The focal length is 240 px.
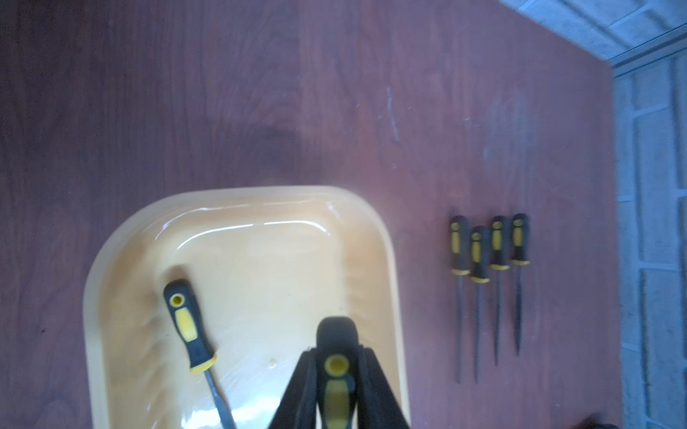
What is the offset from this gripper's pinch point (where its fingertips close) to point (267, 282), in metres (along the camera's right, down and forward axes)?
(-0.058, -0.003, 0.100)

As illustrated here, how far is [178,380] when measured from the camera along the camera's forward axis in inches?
6.69

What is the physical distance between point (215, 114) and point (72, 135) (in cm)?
8.8

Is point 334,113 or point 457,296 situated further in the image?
point 457,296

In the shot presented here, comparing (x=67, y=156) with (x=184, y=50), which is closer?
(x=67, y=156)

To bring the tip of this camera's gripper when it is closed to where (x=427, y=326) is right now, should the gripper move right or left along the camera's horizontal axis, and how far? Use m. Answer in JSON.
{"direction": "right", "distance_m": 0.096}

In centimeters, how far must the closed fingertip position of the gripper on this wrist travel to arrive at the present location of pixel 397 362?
9.0

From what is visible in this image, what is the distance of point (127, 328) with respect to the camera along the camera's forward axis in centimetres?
14.2

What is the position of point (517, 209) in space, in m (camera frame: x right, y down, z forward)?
(0.242, -0.012, 0.324)

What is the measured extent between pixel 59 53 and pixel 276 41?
0.146 metres

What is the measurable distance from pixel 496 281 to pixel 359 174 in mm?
224

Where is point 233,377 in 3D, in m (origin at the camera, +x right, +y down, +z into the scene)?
(-0.081, 0.113, 0.184)

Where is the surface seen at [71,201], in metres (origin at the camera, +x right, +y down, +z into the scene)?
(-0.175, -0.011, 0.157)

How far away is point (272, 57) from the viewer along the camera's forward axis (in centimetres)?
20.8

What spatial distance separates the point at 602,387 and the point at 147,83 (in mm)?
705

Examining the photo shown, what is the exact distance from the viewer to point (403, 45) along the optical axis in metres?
0.262

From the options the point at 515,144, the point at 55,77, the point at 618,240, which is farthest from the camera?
the point at 618,240

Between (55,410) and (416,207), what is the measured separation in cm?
31.1

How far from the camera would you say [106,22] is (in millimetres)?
167

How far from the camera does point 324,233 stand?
0.709 feet

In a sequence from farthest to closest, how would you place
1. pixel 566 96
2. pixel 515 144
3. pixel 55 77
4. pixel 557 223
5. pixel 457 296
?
pixel 566 96 → pixel 557 223 → pixel 515 144 → pixel 457 296 → pixel 55 77

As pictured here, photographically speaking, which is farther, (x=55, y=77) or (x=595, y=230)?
(x=595, y=230)

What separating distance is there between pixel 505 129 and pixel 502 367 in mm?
289

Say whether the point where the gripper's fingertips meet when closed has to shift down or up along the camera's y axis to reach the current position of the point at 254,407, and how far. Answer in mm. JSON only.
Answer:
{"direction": "down", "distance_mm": 88}

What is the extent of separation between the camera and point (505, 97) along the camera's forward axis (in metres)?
0.324

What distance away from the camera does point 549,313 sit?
13.49 inches

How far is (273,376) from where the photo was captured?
0.195m
